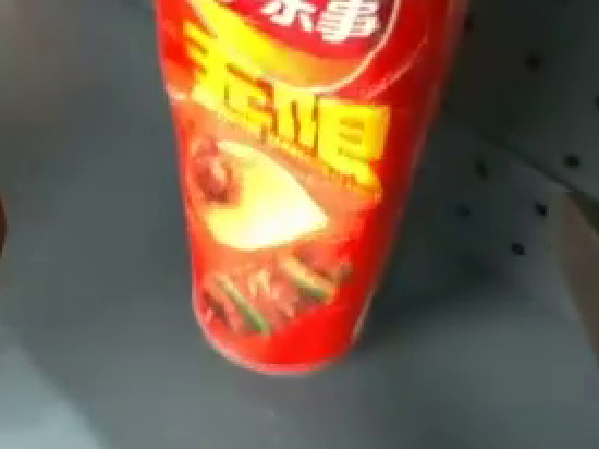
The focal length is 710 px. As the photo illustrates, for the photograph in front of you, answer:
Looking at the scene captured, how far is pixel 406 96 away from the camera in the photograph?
17.1cm

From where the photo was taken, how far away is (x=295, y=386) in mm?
266

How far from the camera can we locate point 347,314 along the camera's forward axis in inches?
9.45

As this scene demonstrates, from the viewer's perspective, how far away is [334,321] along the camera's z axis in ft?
0.787

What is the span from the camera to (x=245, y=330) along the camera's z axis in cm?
24.5

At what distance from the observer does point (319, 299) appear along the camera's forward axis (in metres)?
0.227

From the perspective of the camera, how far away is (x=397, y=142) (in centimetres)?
18.4

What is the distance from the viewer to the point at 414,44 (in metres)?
0.160

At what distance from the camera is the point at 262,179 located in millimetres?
188
